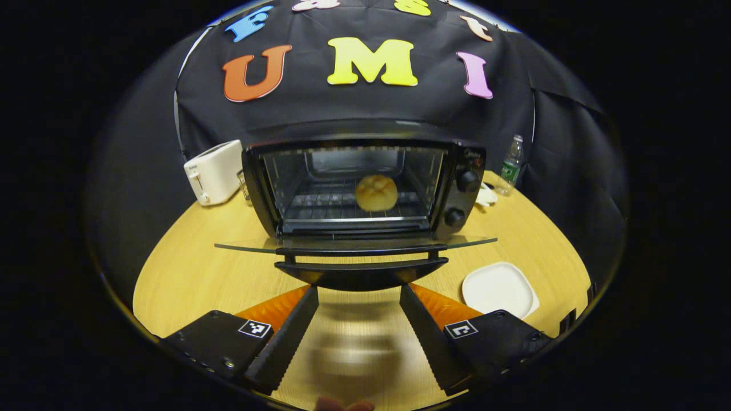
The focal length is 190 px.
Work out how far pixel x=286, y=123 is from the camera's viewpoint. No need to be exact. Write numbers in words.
Fifty-two centimetres
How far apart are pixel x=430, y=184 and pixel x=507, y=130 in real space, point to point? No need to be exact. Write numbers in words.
Seventy-one centimetres
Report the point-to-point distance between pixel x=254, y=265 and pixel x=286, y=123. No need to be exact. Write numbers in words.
Fifty-three centimetres
